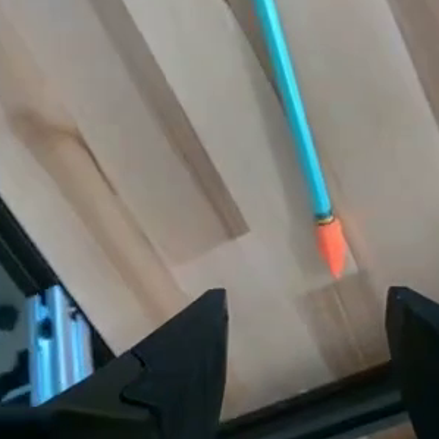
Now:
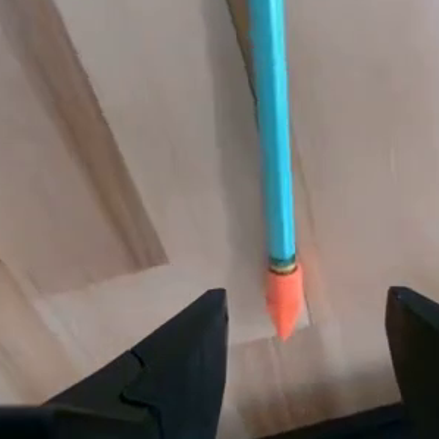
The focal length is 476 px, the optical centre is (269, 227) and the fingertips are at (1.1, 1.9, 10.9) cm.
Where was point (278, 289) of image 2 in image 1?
[325, 239]
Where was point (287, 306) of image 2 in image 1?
[333, 252]
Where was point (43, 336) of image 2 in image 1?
[178, 294]
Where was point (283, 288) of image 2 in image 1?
[328, 237]
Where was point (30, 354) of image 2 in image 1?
[169, 308]
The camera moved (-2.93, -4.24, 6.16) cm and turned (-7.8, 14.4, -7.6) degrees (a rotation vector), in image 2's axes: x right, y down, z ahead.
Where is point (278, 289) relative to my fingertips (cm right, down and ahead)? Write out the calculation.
Same point in image 1: (325, 239)
Lens distortion: small
Corrected for the turn = (325, 239) rotated by (7.8, -14.4, 7.6) degrees = (207, 173)
Parallax in y = 173 - 289 = -116 px
Pixels from centre = 173 - 227 = -54 px
Depth = (focal length * move down - pixels from centre * move ahead) / parallax = (476 * (-4.24) - (-54) * 6.16) / (-116) = (-2018.24 - (-332.64)) / (-116) = -1685.6 / (-116) = 14.5 cm
Right of the camera = (x - centre x) * depth / focal length = (278 - 269) * 14.5 / 476 = 0.3 cm
Down from the camera = (y - centre y) * depth / focal length = (289 - 227) * 14.5 / 476 = 1.9 cm
From the fingertips = (right, down, depth) - fingertips = (0.3, 1.9, 14.5) - (1.1, 1.9, 10.9) = (-0.8, 0.0, 3.6) cm
Would the fingertips close on that exact spot? no
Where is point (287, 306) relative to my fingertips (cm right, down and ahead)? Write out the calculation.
Same point in image 1: (333, 252)
Lens distortion: small
Corrected for the turn = (333, 252) rotated by (7.8, -14.4, 7.6) degrees = (213, 187)
Parallax in y = 187 - 306 = -119 px
Pixels from centre = 187 - 227 = -40 px
Depth = (focal length * move down - pixels from centre * move ahead) / parallax = (476 * (-4.24) - (-40) * 6.16) / (-119) = (-2018.24 - (-246.4)) / (-119) = -1771.84 / (-119) = 14.9 cm
Right of the camera = (x - centre x) * depth / focal length = (287 - 269) * 14.9 / 476 = 0.6 cm
Down from the camera = (y - centre y) * depth / focal length = (306 - 227) * 14.9 / 476 = 2.5 cm
From the fingertips = (right, down, depth) - fingertips = (0.6, 2.5, 14.9) - (1.1, 1.9, 10.9) = (-0.5, 0.6, 4.0) cm
Would the fingertips close on that exact spot? no
